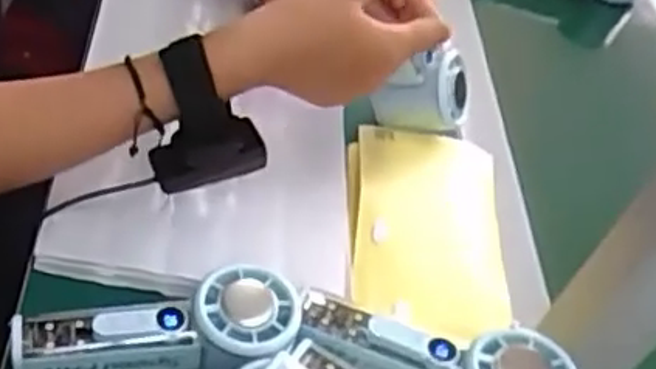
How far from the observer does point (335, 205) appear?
0.616m

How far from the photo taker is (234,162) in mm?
537

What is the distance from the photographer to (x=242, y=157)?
53.8 centimetres

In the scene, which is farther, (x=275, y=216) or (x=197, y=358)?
(x=275, y=216)

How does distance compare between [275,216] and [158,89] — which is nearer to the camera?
[158,89]

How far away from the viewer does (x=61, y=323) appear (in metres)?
0.464

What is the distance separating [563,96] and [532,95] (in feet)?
0.107

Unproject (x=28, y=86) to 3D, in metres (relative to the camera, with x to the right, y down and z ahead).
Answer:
(-0.174, -0.057, 0.498)

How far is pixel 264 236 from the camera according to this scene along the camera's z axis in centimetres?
61.5

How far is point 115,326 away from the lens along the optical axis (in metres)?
0.465

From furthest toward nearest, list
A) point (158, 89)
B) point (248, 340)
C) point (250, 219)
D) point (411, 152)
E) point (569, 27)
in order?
point (569, 27) > point (411, 152) > point (250, 219) > point (158, 89) > point (248, 340)

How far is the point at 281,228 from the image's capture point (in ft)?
2.015

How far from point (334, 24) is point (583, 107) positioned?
607 mm

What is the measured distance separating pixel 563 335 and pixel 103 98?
284 mm

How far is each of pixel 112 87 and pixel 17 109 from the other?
0.057 meters

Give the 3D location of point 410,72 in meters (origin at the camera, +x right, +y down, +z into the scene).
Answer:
(0.057, -0.081, 0.652)

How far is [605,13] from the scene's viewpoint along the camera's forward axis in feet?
3.228

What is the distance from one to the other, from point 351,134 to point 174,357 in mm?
282

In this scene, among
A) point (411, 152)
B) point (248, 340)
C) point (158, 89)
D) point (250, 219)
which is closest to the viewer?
point (248, 340)

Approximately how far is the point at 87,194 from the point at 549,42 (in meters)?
0.630

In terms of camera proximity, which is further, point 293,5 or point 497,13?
point 497,13

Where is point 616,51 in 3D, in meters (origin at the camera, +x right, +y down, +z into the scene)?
(0.303, -0.143, 1.011)

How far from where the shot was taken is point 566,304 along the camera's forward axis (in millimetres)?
504
